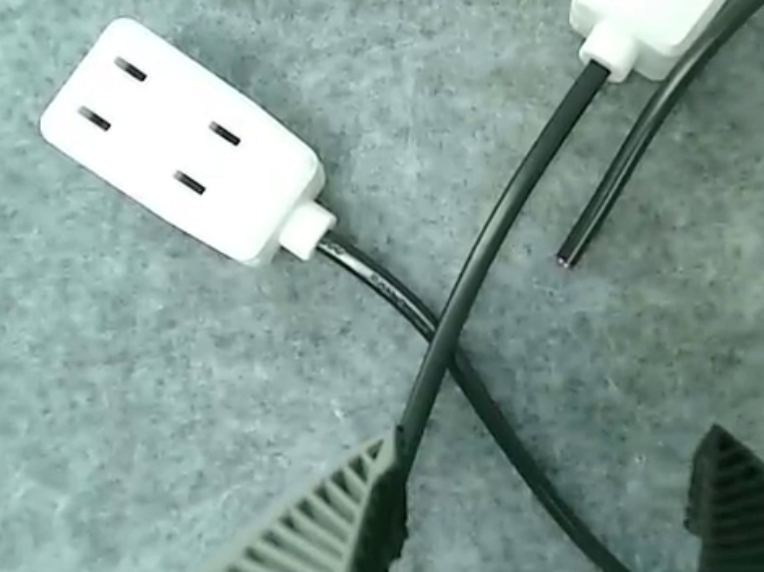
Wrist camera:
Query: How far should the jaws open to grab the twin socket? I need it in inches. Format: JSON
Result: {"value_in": 1.0}
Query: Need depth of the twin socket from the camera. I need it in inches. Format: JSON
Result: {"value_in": 4.8}
